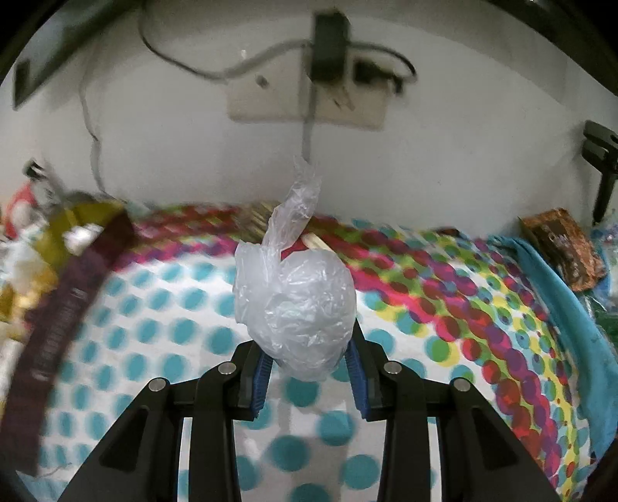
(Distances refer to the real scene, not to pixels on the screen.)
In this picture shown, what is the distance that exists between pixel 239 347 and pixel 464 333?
0.19 metres

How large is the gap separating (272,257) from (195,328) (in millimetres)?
133

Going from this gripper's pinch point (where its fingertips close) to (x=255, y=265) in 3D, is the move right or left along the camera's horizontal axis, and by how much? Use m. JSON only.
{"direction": "left", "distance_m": 0.019}

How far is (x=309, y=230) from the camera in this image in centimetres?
26.9

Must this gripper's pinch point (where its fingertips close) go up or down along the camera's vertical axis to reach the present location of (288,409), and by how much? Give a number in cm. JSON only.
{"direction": "down", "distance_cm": 5.7}

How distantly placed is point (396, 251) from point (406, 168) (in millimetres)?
98

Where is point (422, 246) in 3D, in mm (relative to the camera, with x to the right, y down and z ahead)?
(135, -18, 258)

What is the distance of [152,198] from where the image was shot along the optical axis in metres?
0.32

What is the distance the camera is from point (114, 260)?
7.97 inches

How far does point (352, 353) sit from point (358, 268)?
0.15 m

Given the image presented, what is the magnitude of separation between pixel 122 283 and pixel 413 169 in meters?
0.35

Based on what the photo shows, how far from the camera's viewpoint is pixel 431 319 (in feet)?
0.60

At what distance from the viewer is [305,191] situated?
7.9 cm

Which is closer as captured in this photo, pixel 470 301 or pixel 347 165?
pixel 470 301

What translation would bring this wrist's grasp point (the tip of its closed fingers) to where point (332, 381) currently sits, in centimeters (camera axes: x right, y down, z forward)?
(1.5, 4.4, 1.7)

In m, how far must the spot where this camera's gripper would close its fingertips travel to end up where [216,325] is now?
0.09

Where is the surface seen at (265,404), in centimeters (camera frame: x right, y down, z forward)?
(-2.8, 9.1, 13.2)

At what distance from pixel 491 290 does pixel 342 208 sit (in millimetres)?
209

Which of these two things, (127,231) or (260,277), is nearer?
(260,277)

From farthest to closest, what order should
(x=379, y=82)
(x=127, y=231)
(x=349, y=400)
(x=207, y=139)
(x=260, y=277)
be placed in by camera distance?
(x=207, y=139) → (x=127, y=231) → (x=379, y=82) → (x=349, y=400) → (x=260, y=277)

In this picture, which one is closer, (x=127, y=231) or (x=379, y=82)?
(x=379, y=82)

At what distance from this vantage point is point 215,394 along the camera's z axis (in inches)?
2.44

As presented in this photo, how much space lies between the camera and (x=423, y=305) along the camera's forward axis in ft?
0.64

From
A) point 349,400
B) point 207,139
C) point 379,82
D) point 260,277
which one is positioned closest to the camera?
point 260,277

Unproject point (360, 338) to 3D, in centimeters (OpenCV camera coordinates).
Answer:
(2.2, 3.1, 9.3)

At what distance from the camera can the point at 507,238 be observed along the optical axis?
0.26 meters

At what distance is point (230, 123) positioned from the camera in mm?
235
